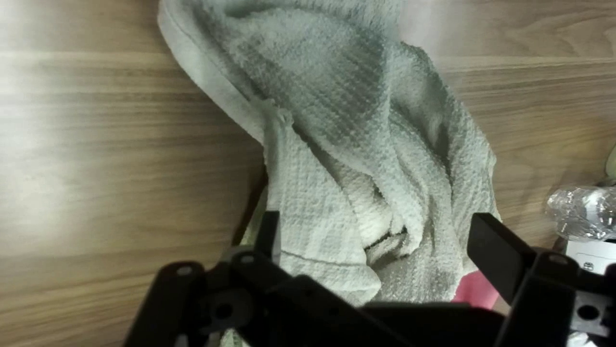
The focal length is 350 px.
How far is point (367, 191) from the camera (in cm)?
20.5
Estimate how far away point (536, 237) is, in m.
0.454
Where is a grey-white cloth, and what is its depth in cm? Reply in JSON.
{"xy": [331, 97], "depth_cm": 19.6}
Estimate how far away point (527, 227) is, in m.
0.431
